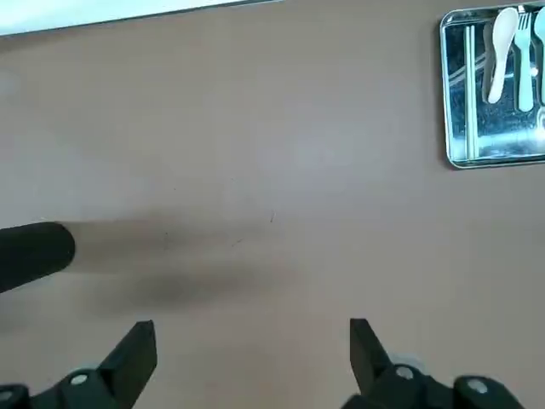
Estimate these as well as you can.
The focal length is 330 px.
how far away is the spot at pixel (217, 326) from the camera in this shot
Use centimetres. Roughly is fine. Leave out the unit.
60
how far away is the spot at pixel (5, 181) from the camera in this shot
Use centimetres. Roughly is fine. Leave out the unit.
60
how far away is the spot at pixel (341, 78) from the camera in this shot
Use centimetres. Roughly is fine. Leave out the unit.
57
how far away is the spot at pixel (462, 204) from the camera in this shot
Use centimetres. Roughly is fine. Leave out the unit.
57
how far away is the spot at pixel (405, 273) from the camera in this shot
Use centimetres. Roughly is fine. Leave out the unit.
58
